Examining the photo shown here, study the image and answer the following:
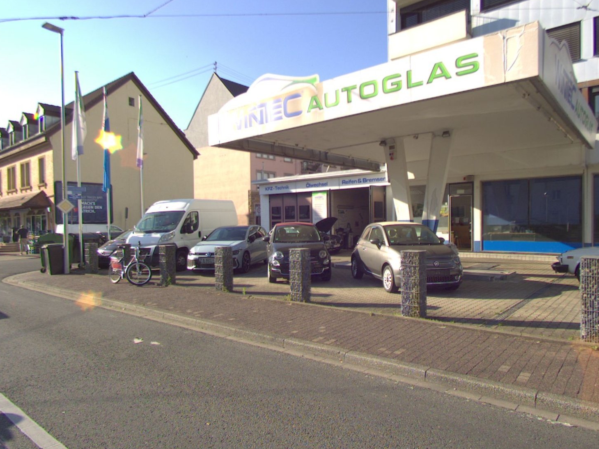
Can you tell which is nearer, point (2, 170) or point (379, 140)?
point (379, 140)

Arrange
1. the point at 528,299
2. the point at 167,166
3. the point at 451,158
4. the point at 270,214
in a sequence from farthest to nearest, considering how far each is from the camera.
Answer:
1. the point at 167,166
2. the point at 270,214
3. the point at 451,158
4. the point at 528,299

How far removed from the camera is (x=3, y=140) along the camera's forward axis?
3554cm

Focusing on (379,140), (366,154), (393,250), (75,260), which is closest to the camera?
(393,250)

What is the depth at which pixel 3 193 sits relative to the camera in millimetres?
34941

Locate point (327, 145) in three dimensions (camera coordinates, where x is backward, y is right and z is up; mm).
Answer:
(-13361, 915, 2505)

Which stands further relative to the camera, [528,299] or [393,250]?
[393,250]

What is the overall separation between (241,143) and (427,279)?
7373 mm

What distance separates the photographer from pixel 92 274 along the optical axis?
1389 cm

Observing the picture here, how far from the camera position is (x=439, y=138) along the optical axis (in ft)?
37.9

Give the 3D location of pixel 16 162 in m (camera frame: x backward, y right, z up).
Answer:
(-32.38, -22.15, 4.70)

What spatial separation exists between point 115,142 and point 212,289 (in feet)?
82.4

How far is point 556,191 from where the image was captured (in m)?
14.7

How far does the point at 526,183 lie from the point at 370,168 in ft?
19.4

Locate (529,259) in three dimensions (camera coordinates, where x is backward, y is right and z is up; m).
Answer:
(-14.66, 8.30, -1.23)

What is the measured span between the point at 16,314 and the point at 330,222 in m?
14.2

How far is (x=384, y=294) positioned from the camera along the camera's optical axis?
8.58m

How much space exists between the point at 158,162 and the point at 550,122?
29.3 meters

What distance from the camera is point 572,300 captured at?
7300 mm

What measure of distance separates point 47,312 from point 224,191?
36.0 m

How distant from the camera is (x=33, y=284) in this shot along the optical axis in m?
12.2

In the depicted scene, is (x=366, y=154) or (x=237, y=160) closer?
(x=366, y=154)

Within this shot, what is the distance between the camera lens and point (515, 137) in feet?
41.4
